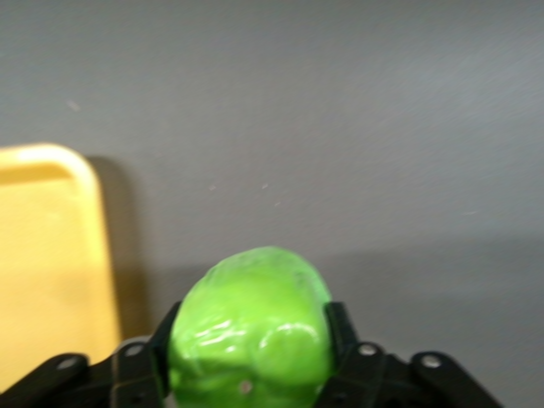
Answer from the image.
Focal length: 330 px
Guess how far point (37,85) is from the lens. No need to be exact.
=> 276 millimeters.
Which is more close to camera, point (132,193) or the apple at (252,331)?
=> The apple at (252,331).
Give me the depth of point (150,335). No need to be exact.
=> 283 millimeters.
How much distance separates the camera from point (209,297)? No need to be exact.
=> 127 millimeters.
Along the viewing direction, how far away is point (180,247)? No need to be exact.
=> 278 millimeters.
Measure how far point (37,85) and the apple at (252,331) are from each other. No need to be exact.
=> 289 millimeters.
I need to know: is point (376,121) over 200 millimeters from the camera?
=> Yes.
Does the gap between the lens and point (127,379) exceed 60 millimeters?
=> Yes.
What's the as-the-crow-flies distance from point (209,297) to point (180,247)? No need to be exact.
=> 160 millimeters.
